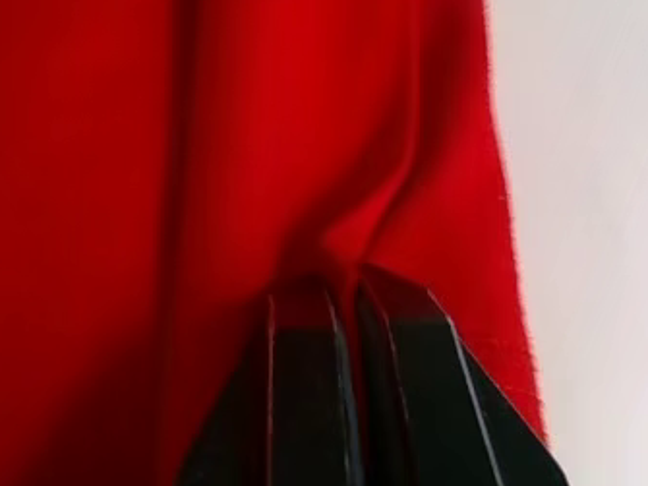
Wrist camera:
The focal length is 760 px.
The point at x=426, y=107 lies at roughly 11.2 centimeters from the camera.
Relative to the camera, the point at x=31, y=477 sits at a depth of 8.5 centimeters.
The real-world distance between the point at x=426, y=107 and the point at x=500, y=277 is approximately 2.7 centimeters.
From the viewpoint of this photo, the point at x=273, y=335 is 7.5 centimeters away.
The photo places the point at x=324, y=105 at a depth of 10.6 centimeters.
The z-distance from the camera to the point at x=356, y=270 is 9.1 centimeters.
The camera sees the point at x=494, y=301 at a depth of 10.6 centimeters.
